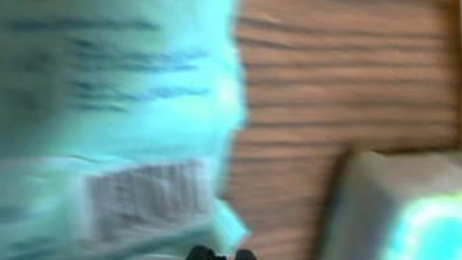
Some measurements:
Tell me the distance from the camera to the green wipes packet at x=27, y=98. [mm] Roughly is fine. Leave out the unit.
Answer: 86
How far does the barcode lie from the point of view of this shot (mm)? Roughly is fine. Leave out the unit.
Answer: 104
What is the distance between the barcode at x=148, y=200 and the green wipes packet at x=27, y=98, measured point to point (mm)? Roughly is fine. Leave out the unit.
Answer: 37
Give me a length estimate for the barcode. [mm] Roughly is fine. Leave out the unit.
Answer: 30
